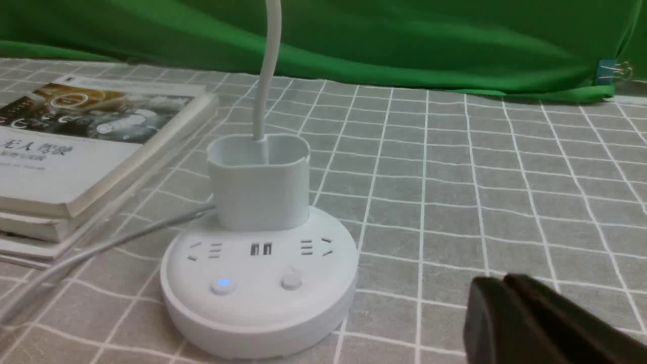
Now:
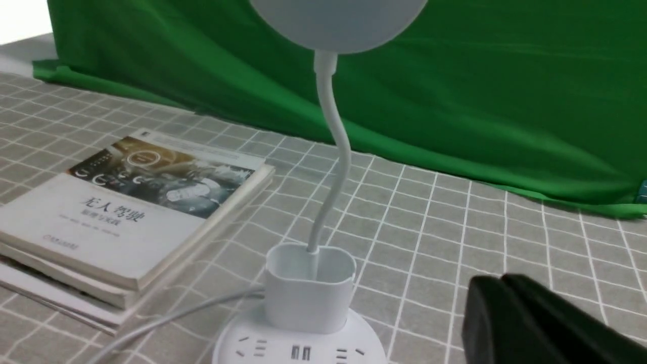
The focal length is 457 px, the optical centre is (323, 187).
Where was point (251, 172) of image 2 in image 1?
[191, 98]
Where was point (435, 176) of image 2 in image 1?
[391, 90]
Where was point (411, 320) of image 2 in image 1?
[380, 215]
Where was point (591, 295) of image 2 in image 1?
[563, 170]
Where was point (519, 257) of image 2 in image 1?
[485, 147]
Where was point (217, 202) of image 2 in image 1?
[155, 128]
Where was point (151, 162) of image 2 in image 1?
[78, 102]
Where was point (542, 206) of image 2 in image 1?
[502, 103]
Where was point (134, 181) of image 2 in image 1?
[60, 120]
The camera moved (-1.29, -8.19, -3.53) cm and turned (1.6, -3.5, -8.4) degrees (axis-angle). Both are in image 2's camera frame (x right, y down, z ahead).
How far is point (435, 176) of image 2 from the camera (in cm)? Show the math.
Same point in image 1: (391, 90)
Lens distortion: small
Corrected for the turn = (391, 90) rotated by (-1.6, 3.5, 8.4) degrees = (432, 115)
Parallax in y = 115 − 176 = -61 px
Pixels from centre = 115 − 187 = -72 px
Depth = (focal length × move down − pixels from centre × move ahead) / parallax = (457 × (-8.19) − (-72) × (-3.53)) / (-61) = (-3742.83 − 254.16) / (-61) = -3996.99 / (-61) = 65.5 cm
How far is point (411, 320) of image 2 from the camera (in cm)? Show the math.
Same point in image 1: (380, 215)
Lens distortion: small
Corrected for the turn = (380, 215) rotated by (-1.6, 3.5, 8.4) degrees = (403, 238)
Parallax in y = 238 − 320 = -82 px
Pixels from centre = 238 − 187 = 51 px
Depth = (focal length × move down − pixels from centre × move ahead) / parallax = (457 × (-8.19) − 51 × (-3.53)) / (-82) = (-3742.83 − (-180.03)) / (-82) = -3562.8 / (-82) = 43.4 cm
